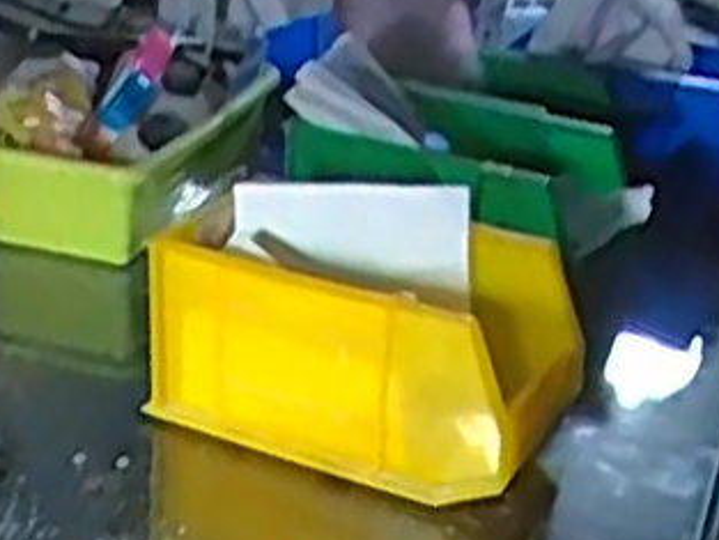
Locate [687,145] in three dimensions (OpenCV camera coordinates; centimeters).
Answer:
(20.0, -7.6, 91.5)

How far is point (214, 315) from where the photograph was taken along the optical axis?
23.99 inches

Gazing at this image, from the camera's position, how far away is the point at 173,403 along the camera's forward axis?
64.0 centimetres

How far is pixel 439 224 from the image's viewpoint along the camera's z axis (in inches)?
25.17

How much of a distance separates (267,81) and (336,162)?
0.185 metres

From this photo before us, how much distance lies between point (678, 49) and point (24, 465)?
510 mm

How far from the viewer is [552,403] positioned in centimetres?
60.1

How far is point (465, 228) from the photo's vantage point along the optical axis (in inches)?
25.11

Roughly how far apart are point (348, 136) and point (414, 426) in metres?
0.206

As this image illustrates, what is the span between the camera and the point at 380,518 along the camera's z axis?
1.975ft

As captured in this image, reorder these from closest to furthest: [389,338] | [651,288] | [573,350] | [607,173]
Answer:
[389,338] < [573,350] < [607,173] < [651,288]

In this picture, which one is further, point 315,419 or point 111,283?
point 111,283

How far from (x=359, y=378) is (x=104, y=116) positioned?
0.329m

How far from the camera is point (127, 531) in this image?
1.873ft

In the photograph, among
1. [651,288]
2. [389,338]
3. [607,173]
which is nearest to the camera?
[389,338]

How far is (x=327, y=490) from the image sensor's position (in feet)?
2.017

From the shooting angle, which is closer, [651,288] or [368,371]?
[368,371]

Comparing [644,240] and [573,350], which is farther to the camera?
[644,240]

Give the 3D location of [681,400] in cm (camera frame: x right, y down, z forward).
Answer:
(15.1, 6.2, 70.0)

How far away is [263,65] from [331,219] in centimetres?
31.8

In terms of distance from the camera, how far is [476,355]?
1.867 ft

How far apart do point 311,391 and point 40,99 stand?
0.271 m

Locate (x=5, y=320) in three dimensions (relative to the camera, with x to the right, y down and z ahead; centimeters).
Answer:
(-19.7, 2.8, 80.7)
